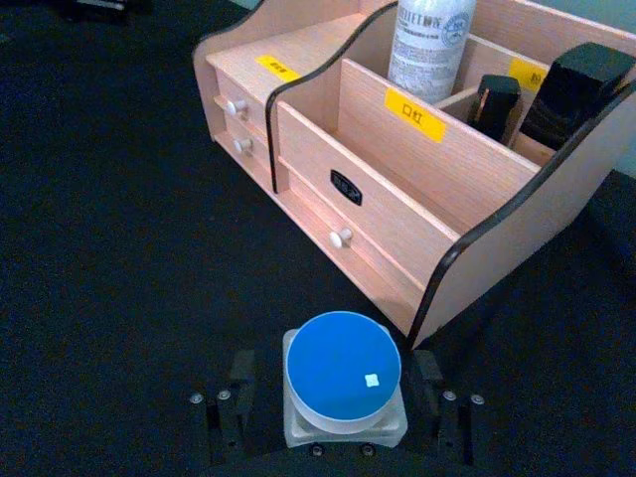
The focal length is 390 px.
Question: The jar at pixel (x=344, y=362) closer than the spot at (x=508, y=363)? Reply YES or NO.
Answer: YES

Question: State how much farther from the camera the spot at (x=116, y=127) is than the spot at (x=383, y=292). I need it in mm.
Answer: The front-to-back separation from the spot at (x=383, y=292) back to the spot at (x=116, y=127) is 142 mm.

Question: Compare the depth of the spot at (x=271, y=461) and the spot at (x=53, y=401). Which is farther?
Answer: Between the spot at (x=271, y=461) and the spot at (x=53, y=401), the one lying at greater depth is the spot at (x=53, y=401).

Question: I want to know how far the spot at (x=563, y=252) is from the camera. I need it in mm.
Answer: Seen from the camera, the spot at (x=563, y=252) lies at a depth of 294 mm.

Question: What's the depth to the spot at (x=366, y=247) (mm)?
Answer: The distance from the camera to the spot at (x=366, y=247) is 266 mm.

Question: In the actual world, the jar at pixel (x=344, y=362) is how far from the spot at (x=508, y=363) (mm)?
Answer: The straight-line distance between the jar at pixel (x=344, y=362) and the spot at (x=508, y=363) is 123 mm.

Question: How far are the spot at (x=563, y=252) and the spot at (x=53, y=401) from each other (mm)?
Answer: Going straight from the spot at (x=563, y=252) to the spot at (x=53, y=401) covers 357 mm.

